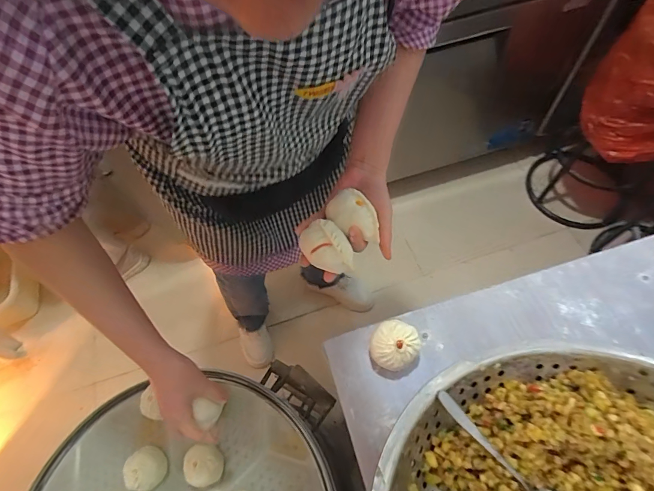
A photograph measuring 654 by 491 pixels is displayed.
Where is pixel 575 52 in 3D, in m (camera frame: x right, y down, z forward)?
(0.881, -0.685, 1.351)

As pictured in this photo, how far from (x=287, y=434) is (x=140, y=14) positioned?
68.1cm

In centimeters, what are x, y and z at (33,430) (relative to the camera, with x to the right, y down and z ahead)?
(-89.3, 56.3, 115.7)

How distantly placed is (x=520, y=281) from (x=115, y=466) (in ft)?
2.558

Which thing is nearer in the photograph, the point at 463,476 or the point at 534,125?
the point at 463,476

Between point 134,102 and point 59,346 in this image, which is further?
point 59,346

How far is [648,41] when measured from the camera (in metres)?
1.011

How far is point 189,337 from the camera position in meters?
1.399

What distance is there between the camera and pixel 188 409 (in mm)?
509

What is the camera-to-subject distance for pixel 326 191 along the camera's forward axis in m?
0.751

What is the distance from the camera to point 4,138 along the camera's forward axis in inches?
10.20

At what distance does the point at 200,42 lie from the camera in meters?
0.247

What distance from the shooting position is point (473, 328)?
54.8 centimetres

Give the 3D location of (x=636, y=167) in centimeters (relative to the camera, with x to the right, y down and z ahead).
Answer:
(110.5, -27.9, 135.6)

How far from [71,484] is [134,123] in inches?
28.20

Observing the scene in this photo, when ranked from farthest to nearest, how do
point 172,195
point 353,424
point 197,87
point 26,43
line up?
1. point 172,195
2. point 353,424
3. point 197,87
4. point 26,43

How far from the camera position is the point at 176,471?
0.683m

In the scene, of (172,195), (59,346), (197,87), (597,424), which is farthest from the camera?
(59,346)

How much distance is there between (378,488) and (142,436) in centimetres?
58.9

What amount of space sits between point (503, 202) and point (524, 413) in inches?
54.34

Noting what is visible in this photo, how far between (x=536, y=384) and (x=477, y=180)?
1.383 meters

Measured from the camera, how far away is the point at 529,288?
56.7cm

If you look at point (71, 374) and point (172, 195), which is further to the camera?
point (71, 374)
